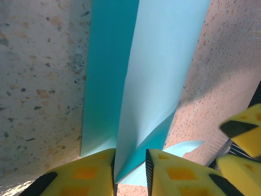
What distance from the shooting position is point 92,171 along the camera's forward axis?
66 millimetres

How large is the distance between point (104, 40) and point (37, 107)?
0.134 feet

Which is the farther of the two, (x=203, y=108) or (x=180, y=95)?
(x=203, y=108)

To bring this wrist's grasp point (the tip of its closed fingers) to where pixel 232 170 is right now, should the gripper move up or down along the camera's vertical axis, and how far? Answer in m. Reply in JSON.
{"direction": "down", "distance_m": 0.018}

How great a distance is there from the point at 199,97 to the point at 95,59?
0.15 metres

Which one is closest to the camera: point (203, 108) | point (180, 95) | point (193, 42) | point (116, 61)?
point (116, 61)

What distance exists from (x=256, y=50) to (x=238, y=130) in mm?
251

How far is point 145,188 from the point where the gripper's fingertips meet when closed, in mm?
116

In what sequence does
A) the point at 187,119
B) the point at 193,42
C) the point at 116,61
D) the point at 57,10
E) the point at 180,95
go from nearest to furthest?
the point at 57,10, the point at 116,61, the point at 193,42, the point at 180,95, the point at 187,119

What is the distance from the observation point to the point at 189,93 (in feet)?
0.55

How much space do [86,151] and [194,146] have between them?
219 millimetres

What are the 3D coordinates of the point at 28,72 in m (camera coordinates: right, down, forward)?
(-0.038, -0.009, 0.058)

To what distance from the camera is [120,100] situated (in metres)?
0.10

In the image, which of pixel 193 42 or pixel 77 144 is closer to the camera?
pixel 77 144

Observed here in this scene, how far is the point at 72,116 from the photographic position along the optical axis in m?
0.08

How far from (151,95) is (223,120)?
31.2 centimetres

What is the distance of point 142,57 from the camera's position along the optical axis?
0.10 m

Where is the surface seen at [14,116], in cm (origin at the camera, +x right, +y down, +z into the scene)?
(-4.5, 0.7, 6.0)

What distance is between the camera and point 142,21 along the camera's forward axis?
0.09 metres

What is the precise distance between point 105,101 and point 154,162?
0.04 metres

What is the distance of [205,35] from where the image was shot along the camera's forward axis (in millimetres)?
140

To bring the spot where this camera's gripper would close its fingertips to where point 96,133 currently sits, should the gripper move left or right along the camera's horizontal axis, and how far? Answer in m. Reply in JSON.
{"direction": "left", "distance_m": 0.021}

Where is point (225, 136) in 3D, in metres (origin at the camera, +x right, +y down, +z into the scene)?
(0.286, 0.117, 0.474)

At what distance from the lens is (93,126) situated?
8.9cm

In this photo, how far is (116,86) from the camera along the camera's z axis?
90 mm

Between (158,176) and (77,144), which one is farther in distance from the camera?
(77,144)

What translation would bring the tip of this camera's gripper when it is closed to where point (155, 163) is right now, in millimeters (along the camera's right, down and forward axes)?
(10, -5, -22)
